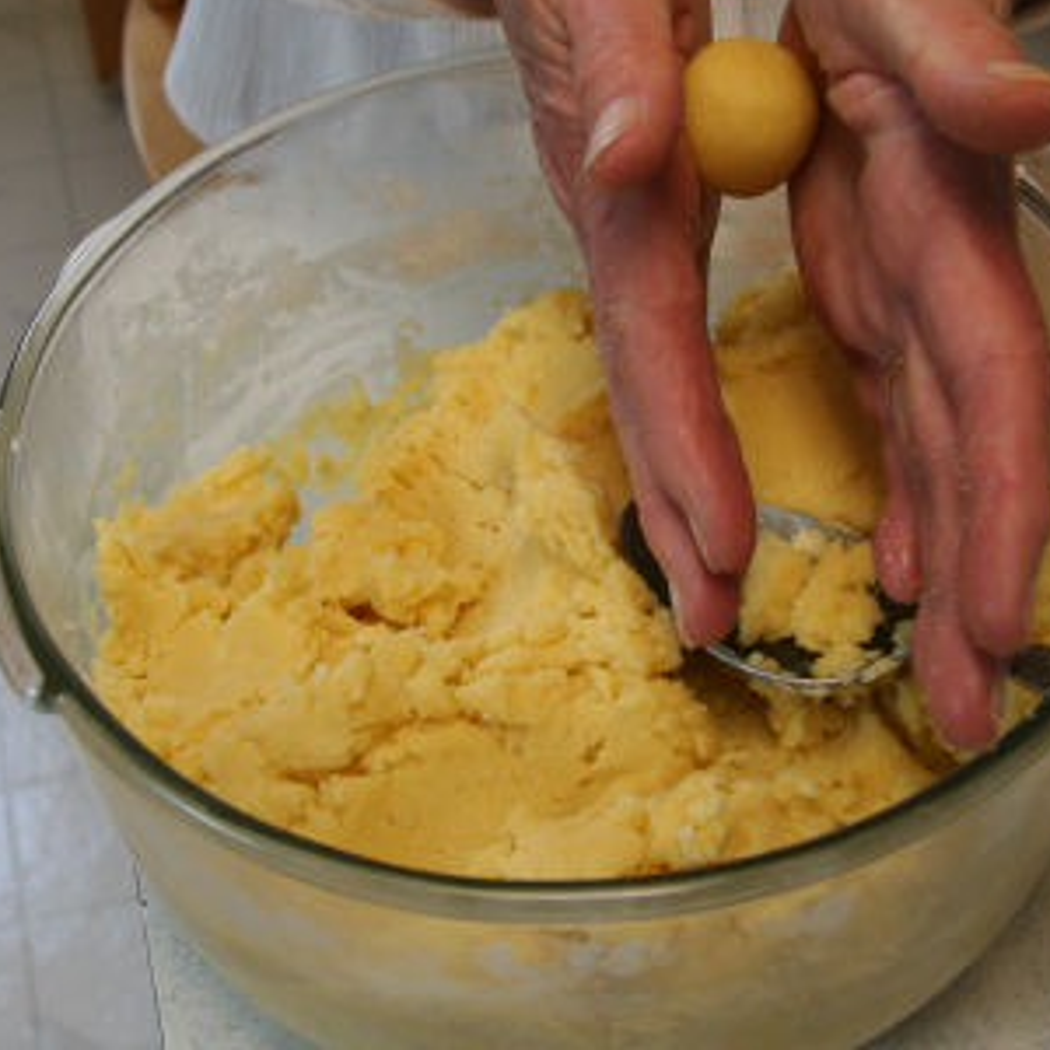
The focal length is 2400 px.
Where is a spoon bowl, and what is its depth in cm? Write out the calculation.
Pixel: (789, 649)
Edges: (621, 533), (901, 666)
Size in pixels = √((901 - 621)² + (666 - 533)²) = 310 px
Real size ≈ 7.2 cm
Depth = focal length × real size / size in pixels = 2400 × 7.2 / 310 = 55.7 cm
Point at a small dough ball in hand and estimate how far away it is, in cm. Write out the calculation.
Pixel: (747, 113)
Edges: (743, 40), (750, 194)
Size in pixels = √((750 - 743)² + (194 - 40)²) = 154 px
Real size ≈ 3.7 cm
Depth = focal length × real size / size in pixels = 2400 × 3.7 / 154 = 57.7 cm
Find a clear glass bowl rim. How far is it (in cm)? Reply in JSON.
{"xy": [586, 894], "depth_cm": 46.5}
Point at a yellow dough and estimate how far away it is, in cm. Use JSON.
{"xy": [502, 624], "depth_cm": 59.1}
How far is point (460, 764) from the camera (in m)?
0.563
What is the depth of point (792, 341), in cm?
61.8
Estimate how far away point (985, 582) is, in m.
0.496
